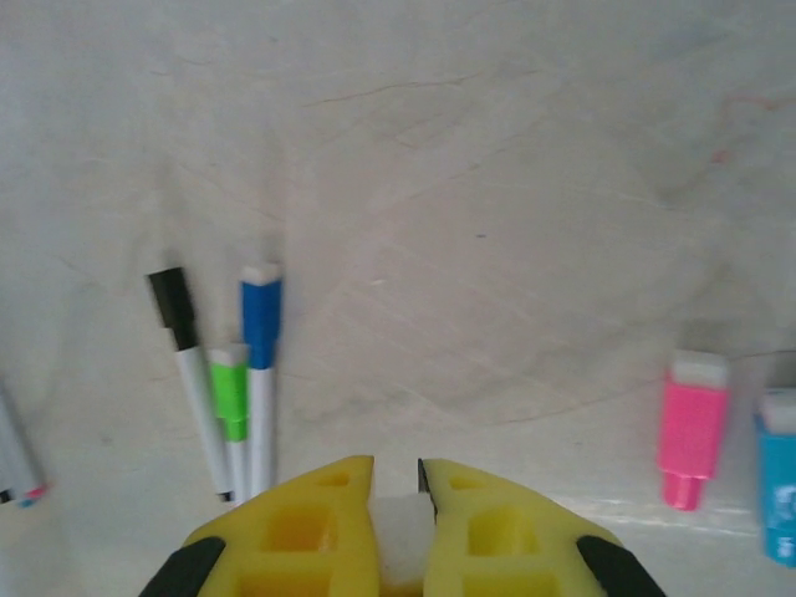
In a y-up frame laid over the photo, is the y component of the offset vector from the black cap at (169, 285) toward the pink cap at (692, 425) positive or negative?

negative

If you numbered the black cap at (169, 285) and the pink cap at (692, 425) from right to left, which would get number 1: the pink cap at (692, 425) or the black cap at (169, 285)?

the pink cap

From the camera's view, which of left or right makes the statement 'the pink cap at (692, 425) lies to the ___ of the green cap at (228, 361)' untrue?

left

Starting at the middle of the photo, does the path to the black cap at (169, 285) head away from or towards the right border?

away from

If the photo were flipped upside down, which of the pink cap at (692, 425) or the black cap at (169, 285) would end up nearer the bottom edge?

the black cap

